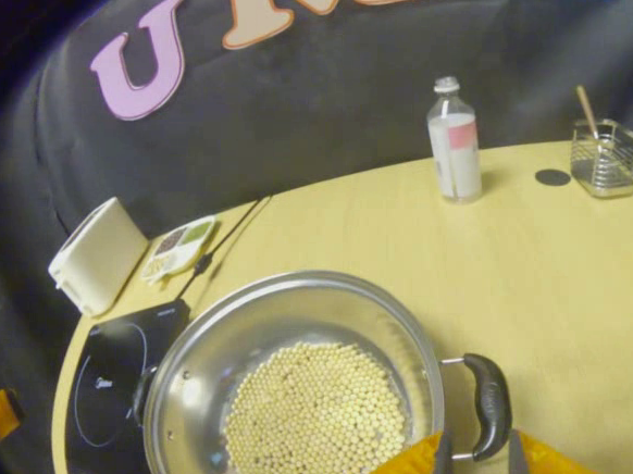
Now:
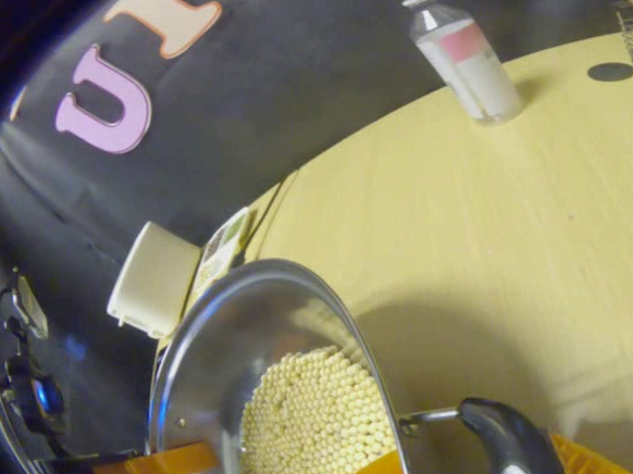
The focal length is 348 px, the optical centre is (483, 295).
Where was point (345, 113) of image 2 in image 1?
[335, 159]
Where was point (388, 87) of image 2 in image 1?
[377, 148]
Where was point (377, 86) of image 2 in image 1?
[369, 145]
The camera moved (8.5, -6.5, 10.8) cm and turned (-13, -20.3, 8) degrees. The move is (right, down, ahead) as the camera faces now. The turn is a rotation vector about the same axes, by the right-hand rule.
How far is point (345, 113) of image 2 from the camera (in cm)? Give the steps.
In image 1: (335, 159)
Lens distortion: too large to triangulate
Depth by eye ≈ 41.6 cm
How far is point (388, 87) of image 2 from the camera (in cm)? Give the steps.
In image 1: (377, 148)
Lens distortion: too large to triangulate
Depth by eye ≈ 39.1 cm
